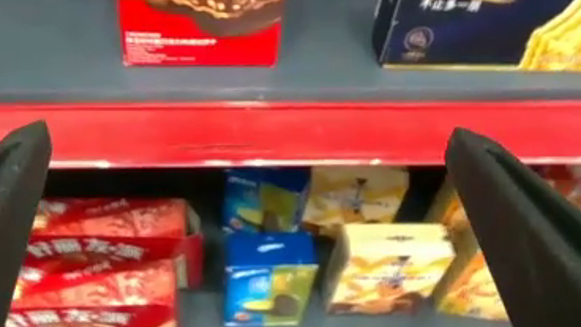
the spot at 539,149 distance from lens:
34.1 centimeters
the spot at 237,29 distance from lens:
28.4 centimeters
the spot at 351,136 distance from lens:
30.8 centimeters
the spot at 2,190 distance from lens:
8.8 centimeters
the spot at 559,244 distance from lens:
9.3 centimeters
the spot at 457,51 distance from lens:
32.3 centimeters
the spot at 163,133 distance to camera:
28.1 centimeters
